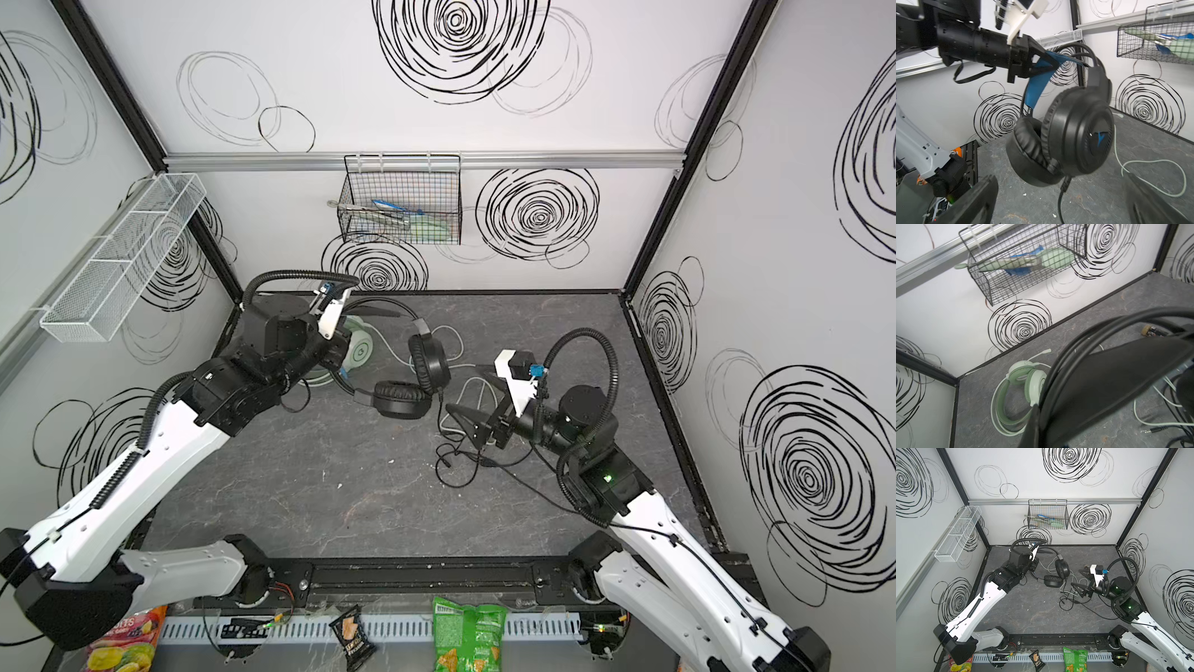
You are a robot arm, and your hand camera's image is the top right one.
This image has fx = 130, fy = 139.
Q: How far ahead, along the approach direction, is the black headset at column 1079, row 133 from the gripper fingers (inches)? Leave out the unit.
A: 1.6
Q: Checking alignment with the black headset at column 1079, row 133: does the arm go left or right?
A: right
